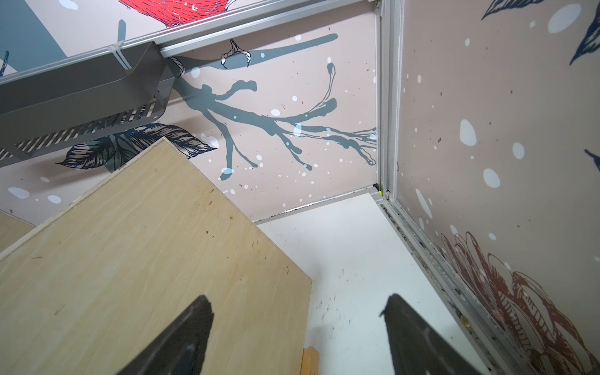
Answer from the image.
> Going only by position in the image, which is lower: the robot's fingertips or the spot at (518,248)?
In the image, the robot's fingertips appear lower than the spot at (518,248).
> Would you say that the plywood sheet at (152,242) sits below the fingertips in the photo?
No.
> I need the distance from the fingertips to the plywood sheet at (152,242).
The distance from the fingertips to the plywood sheet at (152,242) is 163 mm.
